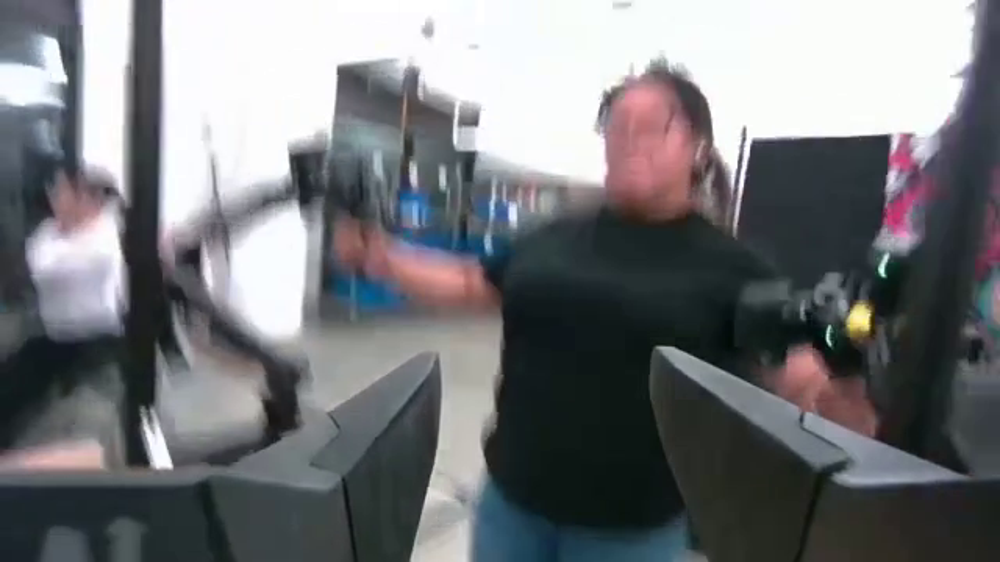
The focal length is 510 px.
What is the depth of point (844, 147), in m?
1.364
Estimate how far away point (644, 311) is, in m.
0.627
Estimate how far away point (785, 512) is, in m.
0.064
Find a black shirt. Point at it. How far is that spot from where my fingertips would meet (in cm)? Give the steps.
Where the fingertips would meet: pixel (550, 374), depth: about 11.0 cm
Black shirt: pixel (616, 286), depth: about 64.5 cm
Ahead = object depth - fingertip depth = 64.5 - 11.0 = 53.5 cm
Right of the fingertips: about 13.4 cm
Down from the fingertips: about -1.8 cm
Straight-line distance = sqrt(ahead^2 + right^2 + down^2) = sqrt(53.5^2 + 13.4^2 + (-1.8)^2) = 55.2 cm
